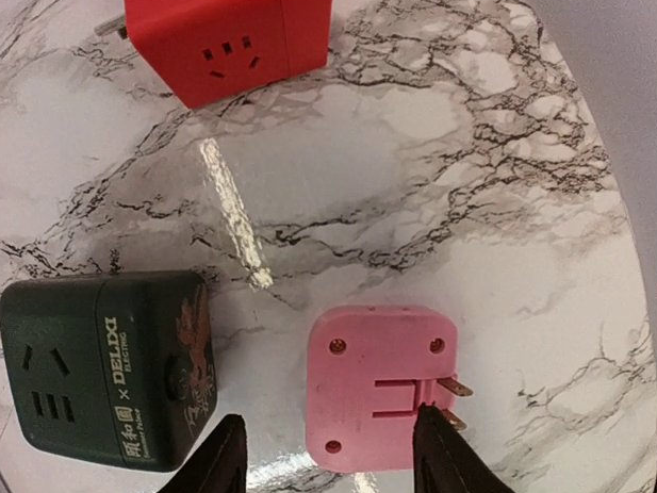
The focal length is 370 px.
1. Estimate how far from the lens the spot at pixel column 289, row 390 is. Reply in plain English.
Along the camera's viewing axis, the spot at pixel column 289, row 390 is 138 mm out.
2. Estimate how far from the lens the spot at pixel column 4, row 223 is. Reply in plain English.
Along the camera's viewing axis, the spot at pixel column 4, row 223 is 132 mm out.
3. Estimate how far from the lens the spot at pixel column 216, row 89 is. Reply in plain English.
Along the camera's viewing axis, the spot at pixel column 216, row 89 is 126 mm out.
